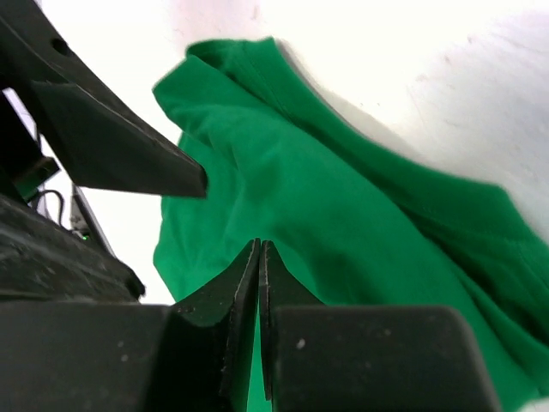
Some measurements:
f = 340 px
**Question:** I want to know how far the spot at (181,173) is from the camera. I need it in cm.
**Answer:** 14.7 cm

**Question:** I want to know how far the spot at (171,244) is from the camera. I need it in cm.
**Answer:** 26.1 cm

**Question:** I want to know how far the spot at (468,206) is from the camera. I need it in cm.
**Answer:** 12.1 cm

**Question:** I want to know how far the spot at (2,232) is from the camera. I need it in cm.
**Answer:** 9.3 cm

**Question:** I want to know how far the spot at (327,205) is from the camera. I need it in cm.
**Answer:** 12.1 cm

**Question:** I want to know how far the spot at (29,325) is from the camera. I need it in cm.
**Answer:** 3.3 cm

